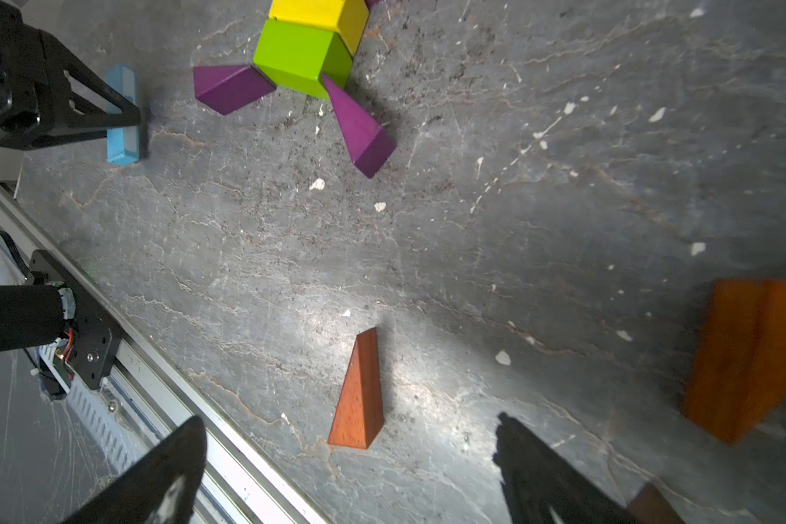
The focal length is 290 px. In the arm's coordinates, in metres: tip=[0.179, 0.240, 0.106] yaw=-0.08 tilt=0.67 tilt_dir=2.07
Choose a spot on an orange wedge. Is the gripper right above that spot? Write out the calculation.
Orange wedge: at (361, 389)
Going straight down, the gripper lands at: (420, 363)
Gap right in the image ≈ -0.027 m
Gap up in the image ≈ -0.011 m
Image right, in the arm's axes = (cos(yaw), sin(yaw)) = (cos(-0.08), sin(-0.08)) = (0.997, -0.080)
Image up, in the arm's axes = (-sin(yaw), cos(yaw)) = (0.080, 0.997)
Move = gap right × image right + gap up × image up = -0.027 × (0.997, -0.080) + (-0.011) × (0.080, 0.997) = (-0.028, -0.009) m
Target = tip + move = (0.179, 0.240) + (-0.028, -0.009) = (0.151, 0.231) m
Distance to move = √((-0.028)² + (-0.009)²) = 0.029 m
Lined up (within 0.02 m)? 0.029 ≥ 0.02, so no
